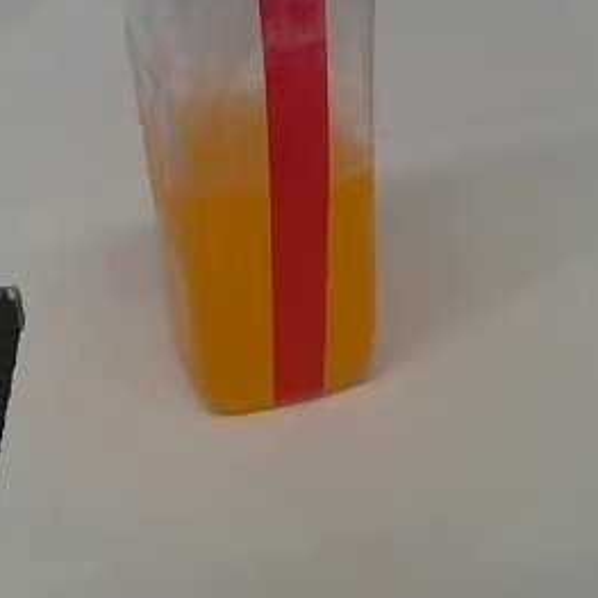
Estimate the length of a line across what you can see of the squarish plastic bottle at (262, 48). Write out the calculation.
Real size ≈ 4.7 cm
Edge pixels: (129, 52), (373, 45)
Size in the image = √((373 - 129)² + (52 - 45)²) = 244 px
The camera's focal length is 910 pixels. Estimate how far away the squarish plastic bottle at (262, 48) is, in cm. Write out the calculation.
Distance from the camera = focal length · real size / size in the image = 910 · 4.7 / 244 = 17.5 cm
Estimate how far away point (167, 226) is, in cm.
19.0
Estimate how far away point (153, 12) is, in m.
0.166
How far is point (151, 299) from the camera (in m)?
0.244
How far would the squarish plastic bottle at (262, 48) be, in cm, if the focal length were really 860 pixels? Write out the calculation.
Distance from the camera = focal length · real size / size in the image = 860 · 4.7 / 244 = 16.6 cm
